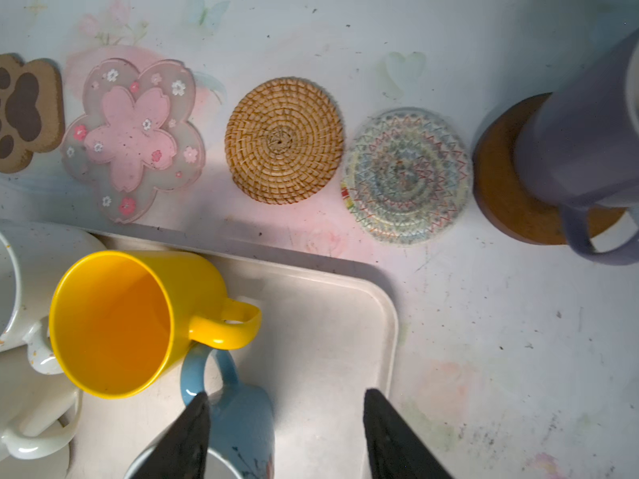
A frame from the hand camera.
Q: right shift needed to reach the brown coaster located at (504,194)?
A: Yes
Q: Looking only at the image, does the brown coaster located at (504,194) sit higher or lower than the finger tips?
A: Higher
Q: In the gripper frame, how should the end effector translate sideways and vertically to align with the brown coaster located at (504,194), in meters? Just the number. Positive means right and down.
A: (0.175, -0.028)
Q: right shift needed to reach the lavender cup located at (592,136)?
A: Yes
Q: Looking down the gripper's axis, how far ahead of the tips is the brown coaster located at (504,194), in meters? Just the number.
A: 0.148
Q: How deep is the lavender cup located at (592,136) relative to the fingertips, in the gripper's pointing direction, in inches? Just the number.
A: 3.6
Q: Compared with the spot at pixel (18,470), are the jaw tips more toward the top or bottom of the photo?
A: Top
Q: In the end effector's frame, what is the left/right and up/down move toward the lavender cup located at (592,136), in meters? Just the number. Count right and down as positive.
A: (0.164, -0.074)
